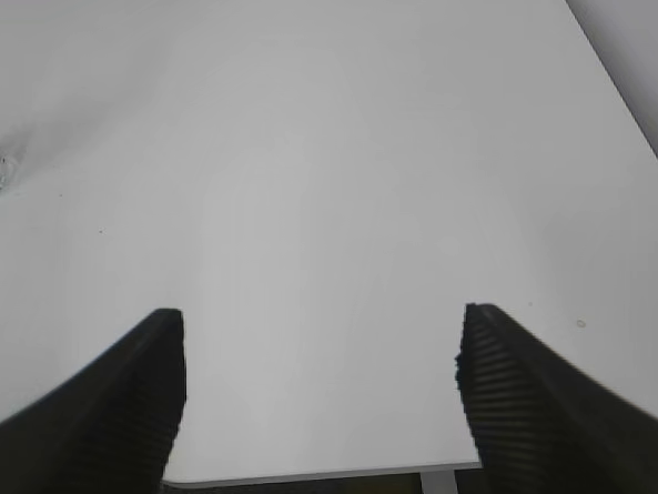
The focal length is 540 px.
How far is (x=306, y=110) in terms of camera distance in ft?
1.725

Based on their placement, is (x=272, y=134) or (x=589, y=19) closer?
(x=272, y=134)

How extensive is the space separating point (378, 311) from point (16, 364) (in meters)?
0.254

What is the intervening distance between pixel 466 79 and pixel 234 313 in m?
0.334

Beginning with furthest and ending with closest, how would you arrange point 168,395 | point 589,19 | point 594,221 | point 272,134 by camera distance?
point 589,19 → point 272,134 → point 594,221 → point 168,395

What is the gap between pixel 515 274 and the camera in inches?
16.32

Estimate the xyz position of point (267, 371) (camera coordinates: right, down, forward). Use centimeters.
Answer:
(-4.2, 8.5, 37.5)

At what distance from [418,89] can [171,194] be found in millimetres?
262

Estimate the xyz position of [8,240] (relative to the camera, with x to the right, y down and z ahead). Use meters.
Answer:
(-0.257, -0.006, 0.441)

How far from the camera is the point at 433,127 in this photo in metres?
0.509

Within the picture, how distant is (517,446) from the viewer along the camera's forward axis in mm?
93

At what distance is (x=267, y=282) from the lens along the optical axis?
0.415 m

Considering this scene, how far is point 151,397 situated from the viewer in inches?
3.93

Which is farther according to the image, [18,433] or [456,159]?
[456,159]

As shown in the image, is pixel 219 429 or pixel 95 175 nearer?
pixel 219 429

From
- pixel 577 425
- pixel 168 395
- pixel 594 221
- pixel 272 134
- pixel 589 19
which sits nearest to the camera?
pixel 577 425

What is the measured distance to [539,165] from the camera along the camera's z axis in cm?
47.7

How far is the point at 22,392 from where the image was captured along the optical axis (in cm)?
36.9

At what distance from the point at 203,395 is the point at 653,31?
0.498 m

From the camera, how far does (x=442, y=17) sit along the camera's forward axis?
610 millimetres

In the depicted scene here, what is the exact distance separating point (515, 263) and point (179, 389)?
35.2 cm

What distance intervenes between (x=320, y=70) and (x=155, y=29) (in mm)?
197

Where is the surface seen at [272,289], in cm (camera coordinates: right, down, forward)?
(-4.3, 3.2, 41.2)
